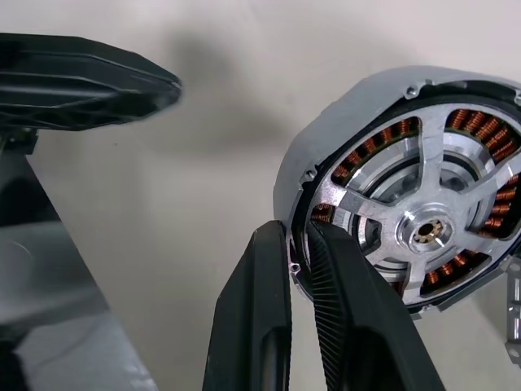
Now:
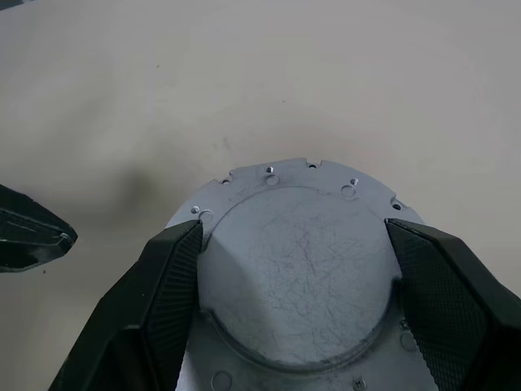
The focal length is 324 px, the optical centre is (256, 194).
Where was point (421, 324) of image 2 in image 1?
on the gripper
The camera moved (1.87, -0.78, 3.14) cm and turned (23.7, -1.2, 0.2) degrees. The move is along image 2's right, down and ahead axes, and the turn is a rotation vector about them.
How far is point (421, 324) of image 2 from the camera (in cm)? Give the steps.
Same point in image 1: it moves with the camera, so can't triangulate
Estimated depth ≈ 7.6 cm
